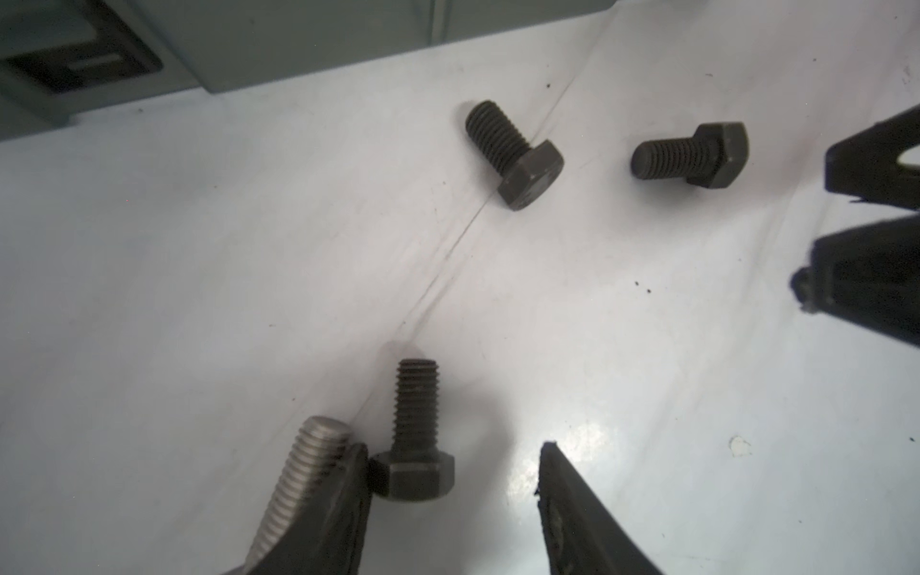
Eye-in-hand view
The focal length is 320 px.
- If someone who confuses left with right were asked to point at the object on the right here, which would they point at, the threaded shank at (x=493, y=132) or the black screw at (x=707, y=158)?
- The threaded shank
- An arrow in the image starts at the black screw at (x=707, y=158) and ends at the threaded shank. Ignoring vertical movement, which way does it point, right or left?
- Left
